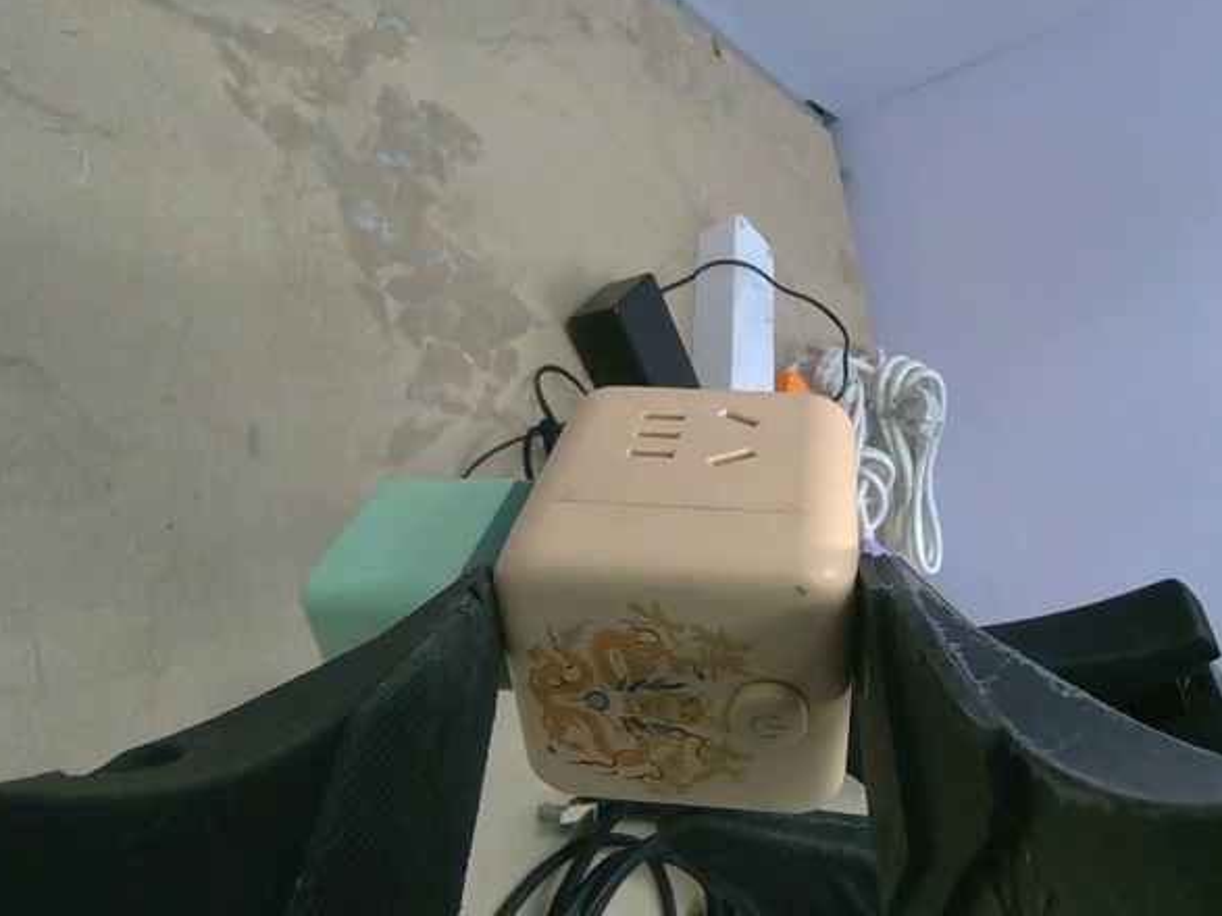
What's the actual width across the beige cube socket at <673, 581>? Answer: 52 millimeters
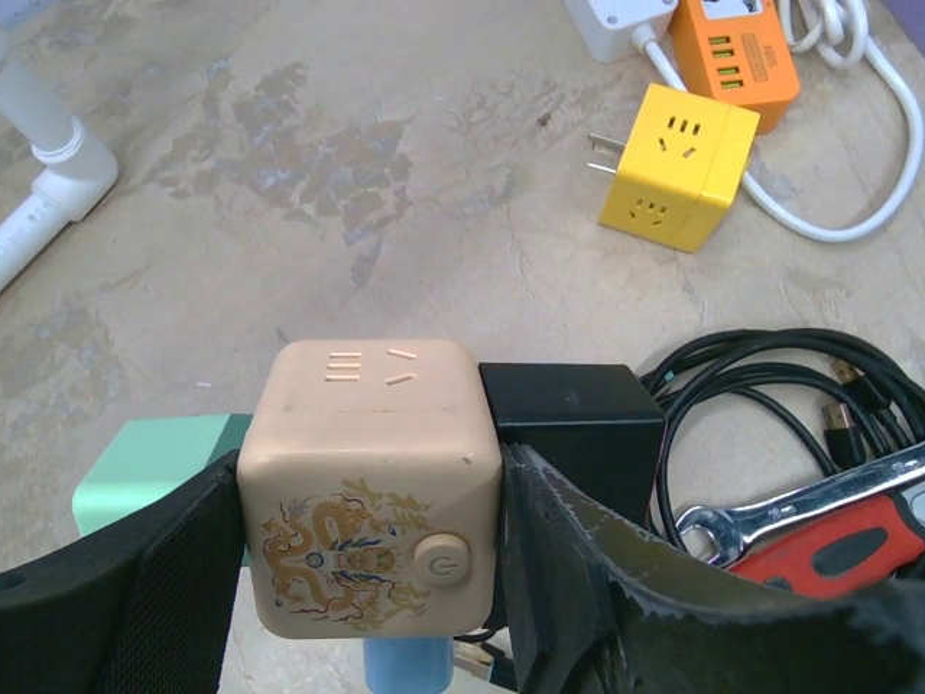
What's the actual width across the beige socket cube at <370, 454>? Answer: 53 millimeters
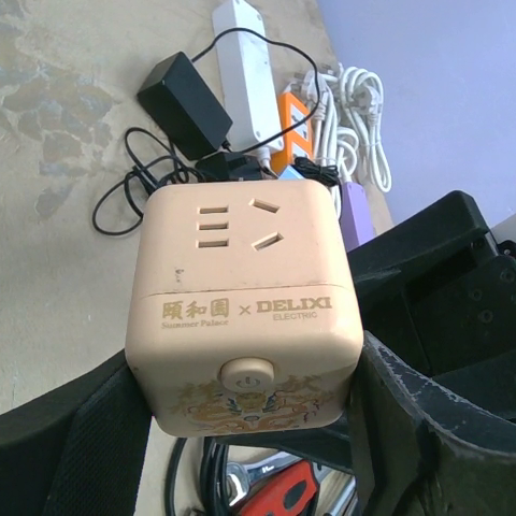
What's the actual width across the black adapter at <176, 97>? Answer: 51 millimeters
